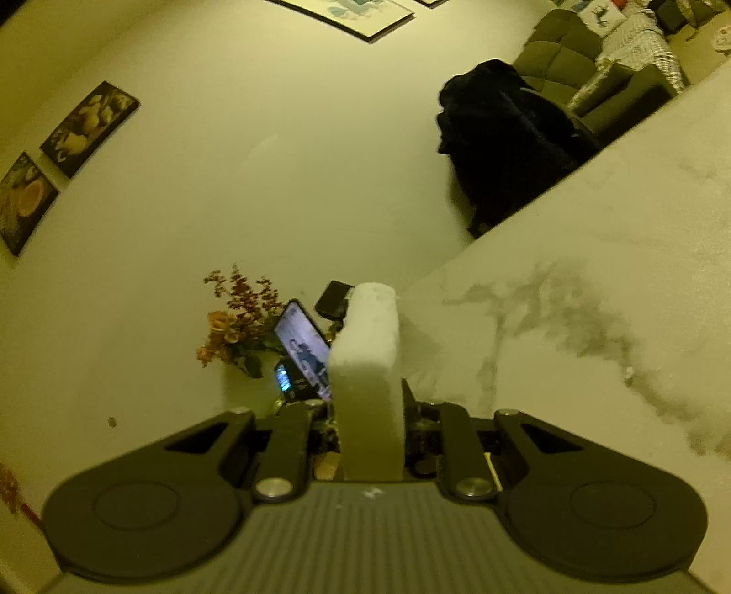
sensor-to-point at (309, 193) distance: 98.2 cm
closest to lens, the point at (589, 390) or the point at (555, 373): The point at (589, 390)
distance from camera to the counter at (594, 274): 21.2 cm
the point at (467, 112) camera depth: 84.2 cm
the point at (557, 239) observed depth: 29.4 cm
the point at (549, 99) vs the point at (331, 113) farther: The point at (331, 113)
